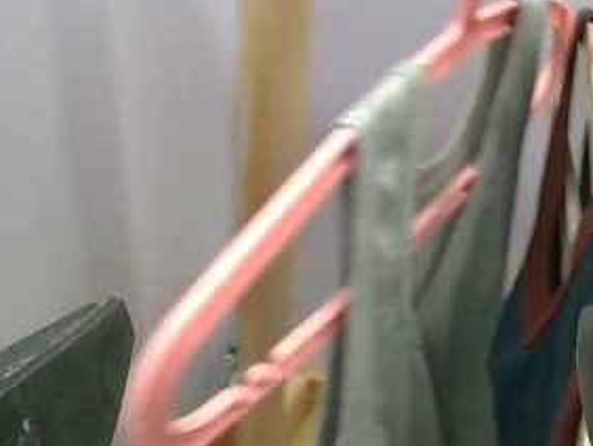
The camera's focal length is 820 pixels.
Prompt: How far is the point at (268, 26) from me, looking through this camera in mm?
Response: Around 389 millimeters.

Prompt: Tell me which of the point at (158, 203) and the point at (85, 76) sits nearer to the lens.
Response: The point at (85, 76).

Prompt: In terms of distance to the camera, which is greater: the point at (354, 388) or the point at (43, 341)?
Response: The point at (354, 388).

